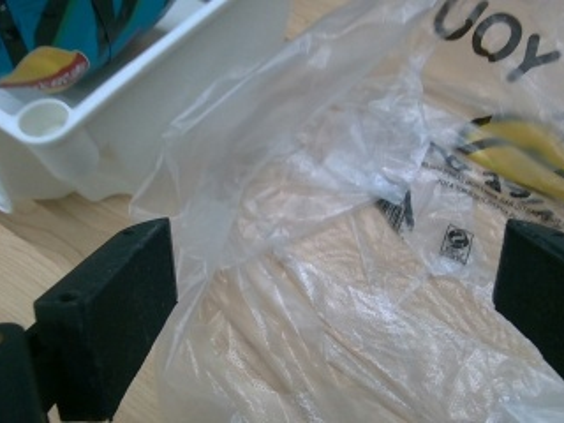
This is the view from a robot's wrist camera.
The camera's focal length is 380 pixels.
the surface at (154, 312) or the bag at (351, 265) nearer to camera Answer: the surface at (154, 312)
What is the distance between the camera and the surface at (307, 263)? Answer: 19.2 centimeters
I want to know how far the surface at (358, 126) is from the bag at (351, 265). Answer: 8.4 centimeters
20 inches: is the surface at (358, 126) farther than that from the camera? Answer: no
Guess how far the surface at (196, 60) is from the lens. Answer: 17.7 centimeters
